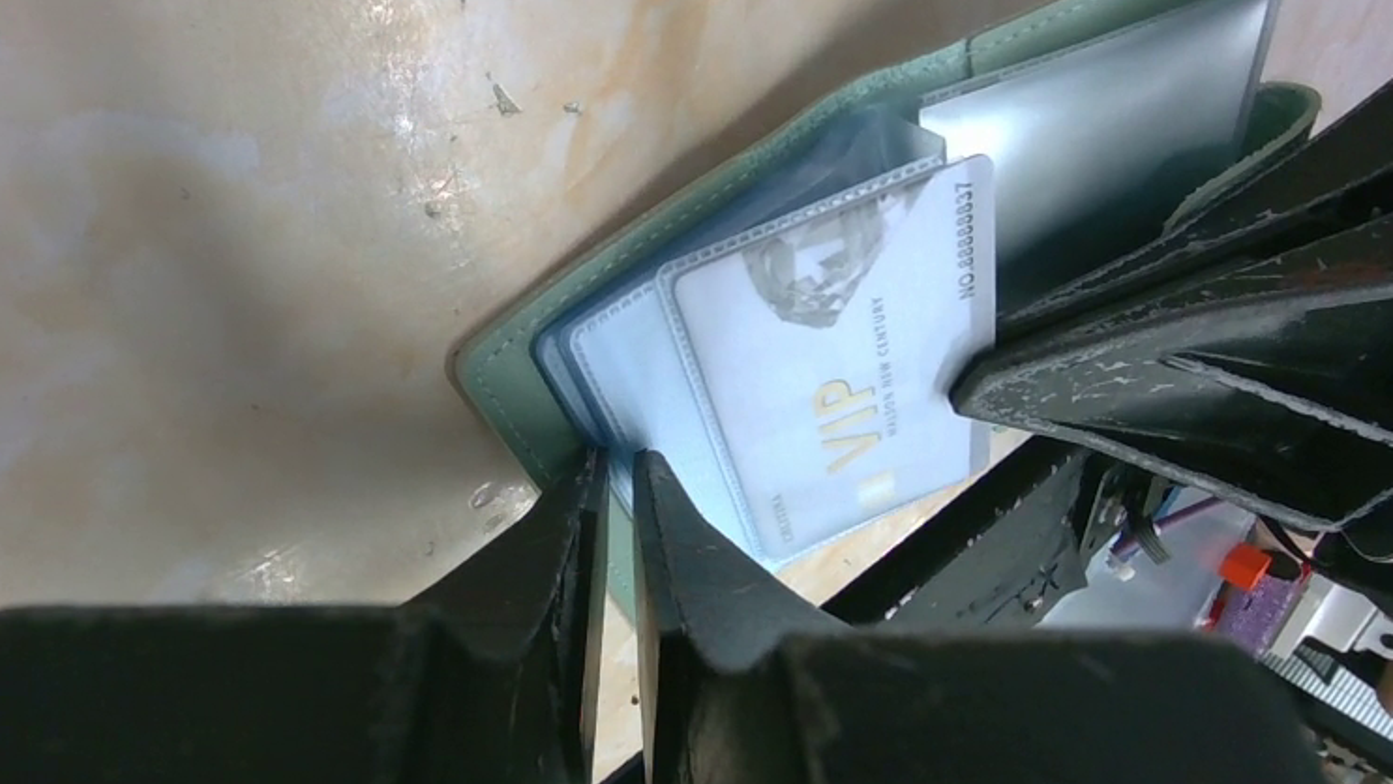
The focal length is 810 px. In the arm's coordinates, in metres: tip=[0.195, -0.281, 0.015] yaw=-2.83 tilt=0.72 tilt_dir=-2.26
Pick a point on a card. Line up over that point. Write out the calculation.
Card: at (825, 376)
Where the gripper would land: (611, 471)
Offset right in the picture: about 0.039 m
Offset up in the picture: about 0.014 m
Picture right, in the arm's axes = (cos(yaw), sin(yaw)) = (cos(-2.83), sin(-2.83)) = (-0.952, -0.307)
Picture up, in the arm's axes = (-sin(yaw), cos(yaw)) = (0.307, -0.952)
Move = offset right * picture right + offset up * picture up = 0.039 * (-0.952, -0.307) + 0.014 * (0.307, -0.952) = (-0.033, -0.025) m
Target = tip + move = (0.195, -0.281) + (-0.033, -0.025) = (0.162, -0.306) m
Distance to move = sqrt((-0.033)^2 + (-0.025)^2) = 0.041 m
Lined up already (within 0.02 m)? 0.041 >= 0.02, so no
